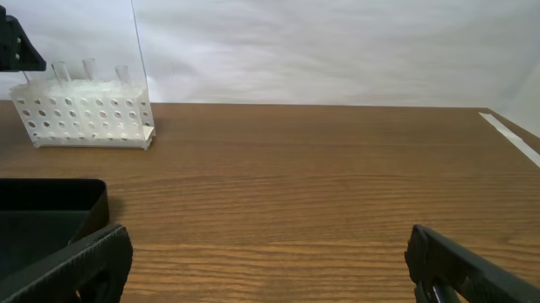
[request] The tray at (42, 212) is how far from the camera?
[reply] 0.324 meters
[request] The rack at (84, 113) is how far from the camera?
[reply] 0.424 meters
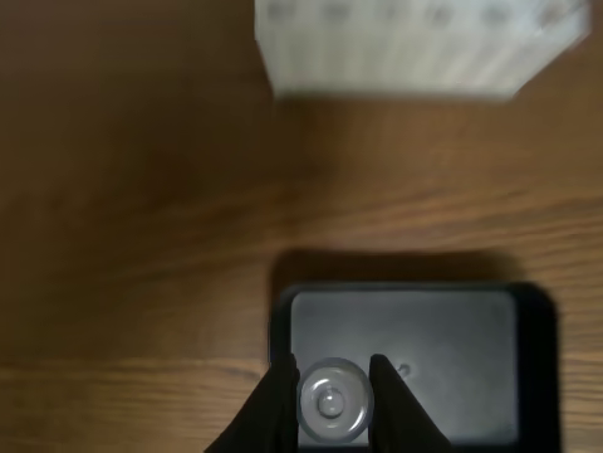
[request] The test tube at (333, 403) is how far from the camera?
[reply] 0.082 meters
[request] Point (351, 374) is how far from the camera?
[reply] 0.084 meters
